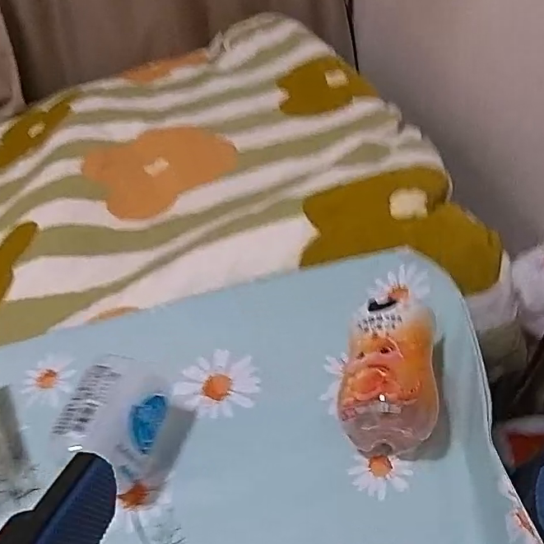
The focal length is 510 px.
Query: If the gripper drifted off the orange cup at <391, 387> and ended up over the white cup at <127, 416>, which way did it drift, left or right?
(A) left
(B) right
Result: A
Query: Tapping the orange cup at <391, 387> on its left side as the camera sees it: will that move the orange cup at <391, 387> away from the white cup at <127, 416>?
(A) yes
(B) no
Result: A
